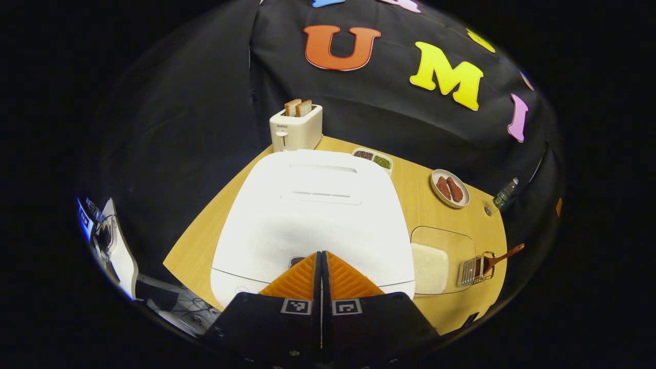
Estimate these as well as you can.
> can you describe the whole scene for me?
a gripper with orange fingers and black-and-white markers points at a large white appliance on a light wooden table. around it are a white toaster with bread in it, a plate of reddish-brown food, a small tray with dark and green stuff, and a utensil with a brown handle. behind the table is a black curtain with colorful letters on it.
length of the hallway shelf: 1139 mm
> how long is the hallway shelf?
the hallway shelf is 1139 mm long.
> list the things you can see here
white appliance, toaster, bread, plate of food, small divided tray, cutting board, brown-handled utensil, green bottle, table, black curtain, colorful letters, gripper
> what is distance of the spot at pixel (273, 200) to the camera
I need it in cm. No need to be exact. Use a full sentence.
The range from the camera to the spot at pixel (273, 200) is 20 centimeters.
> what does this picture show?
a gripper's view of a big white appliance on a wooden table, with a toaster and some food around it and colorful letters on a black backdrop.
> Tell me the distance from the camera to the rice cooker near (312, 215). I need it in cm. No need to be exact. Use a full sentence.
Seen from the camera, the rice cooker near (312, 215) lies at a depth of 19 centimeters.
